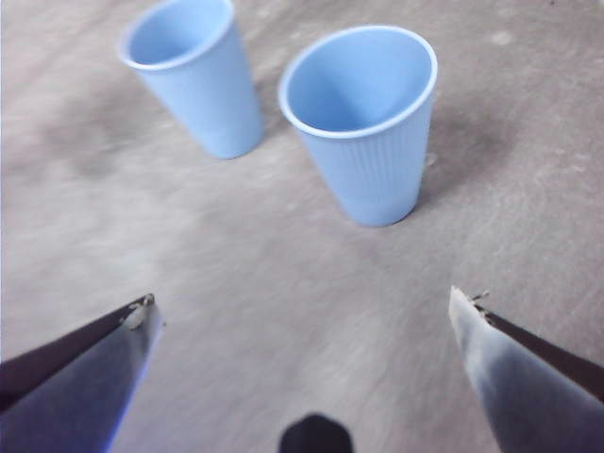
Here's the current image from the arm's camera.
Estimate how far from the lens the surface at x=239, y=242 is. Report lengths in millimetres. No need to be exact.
322 mm
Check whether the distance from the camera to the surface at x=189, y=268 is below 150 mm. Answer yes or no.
No
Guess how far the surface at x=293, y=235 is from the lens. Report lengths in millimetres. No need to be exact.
313 mm
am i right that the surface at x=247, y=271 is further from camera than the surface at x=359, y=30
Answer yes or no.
Yes
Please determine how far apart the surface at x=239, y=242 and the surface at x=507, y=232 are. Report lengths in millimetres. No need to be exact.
186 mm
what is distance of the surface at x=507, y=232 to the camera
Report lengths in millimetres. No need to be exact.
271 mm
